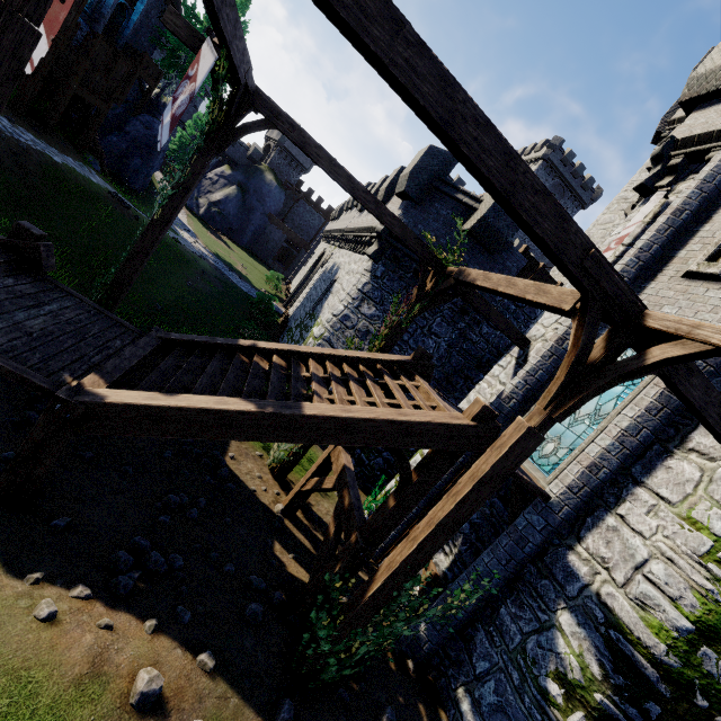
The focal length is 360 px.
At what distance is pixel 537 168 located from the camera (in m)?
51.6

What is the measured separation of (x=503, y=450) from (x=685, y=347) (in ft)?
7.02

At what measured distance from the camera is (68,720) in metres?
3.18

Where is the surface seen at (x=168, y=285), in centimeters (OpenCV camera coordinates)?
(-907, -354, 1703)

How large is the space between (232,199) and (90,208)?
3614 centimetres

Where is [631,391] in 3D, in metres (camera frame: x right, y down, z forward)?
(5.75, 0.66, 7.64)

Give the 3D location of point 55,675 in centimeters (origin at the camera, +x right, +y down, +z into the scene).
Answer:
(-284, 293, 336)

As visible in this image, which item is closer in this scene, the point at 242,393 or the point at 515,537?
the point at 242,393

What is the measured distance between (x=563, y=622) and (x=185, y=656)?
5922 millimetres

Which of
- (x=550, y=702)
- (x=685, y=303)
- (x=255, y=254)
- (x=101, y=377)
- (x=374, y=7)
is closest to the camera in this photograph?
(x=374, y=7)

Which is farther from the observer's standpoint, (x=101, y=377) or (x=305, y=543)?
(x=305, y=543)

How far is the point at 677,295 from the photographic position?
7816mm

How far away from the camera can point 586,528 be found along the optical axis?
6.68m

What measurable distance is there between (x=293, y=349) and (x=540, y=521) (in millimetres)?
6029

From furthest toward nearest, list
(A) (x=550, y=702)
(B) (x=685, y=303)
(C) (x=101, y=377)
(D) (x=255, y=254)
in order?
(D) (x=255, y=254), (B) (x=685, y=303), (A) (x=550, y=702), (C) (x=101, y=377)

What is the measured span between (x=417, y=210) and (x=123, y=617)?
13780 millimetres

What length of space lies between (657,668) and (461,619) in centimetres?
314

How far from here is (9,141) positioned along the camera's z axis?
10.8 metres

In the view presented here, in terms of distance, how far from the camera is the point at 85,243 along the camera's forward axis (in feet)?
41.3

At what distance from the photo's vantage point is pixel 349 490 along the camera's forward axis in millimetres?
7504

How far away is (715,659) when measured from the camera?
4957 millimetres

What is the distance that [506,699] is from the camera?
6164mm

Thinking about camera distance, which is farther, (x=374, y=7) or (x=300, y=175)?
(x=300, y=175)
